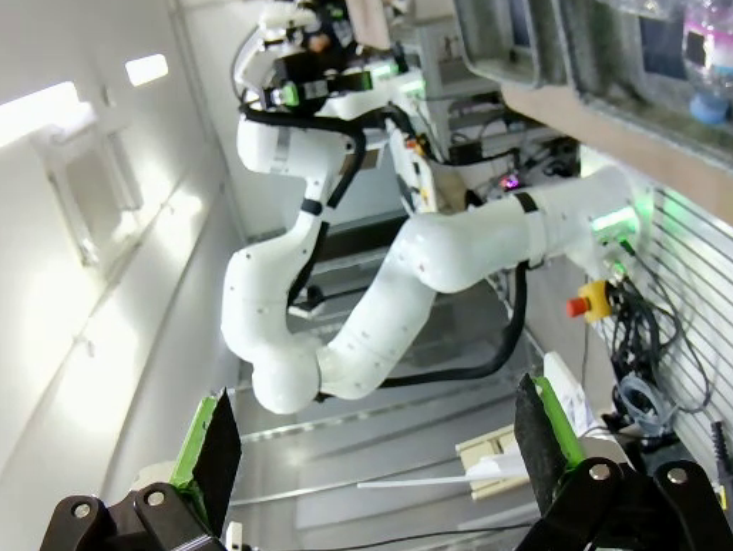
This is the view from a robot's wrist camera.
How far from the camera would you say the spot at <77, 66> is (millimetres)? Maybe 2643 mm.
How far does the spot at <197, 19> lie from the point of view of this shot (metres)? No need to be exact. Somewhere near 4.77 m.
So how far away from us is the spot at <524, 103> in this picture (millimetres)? Its depth is about 819 mm.
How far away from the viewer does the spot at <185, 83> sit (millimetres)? I'd say 4580 mm.
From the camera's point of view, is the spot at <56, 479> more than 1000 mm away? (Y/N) Y
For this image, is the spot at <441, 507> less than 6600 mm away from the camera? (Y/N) Y
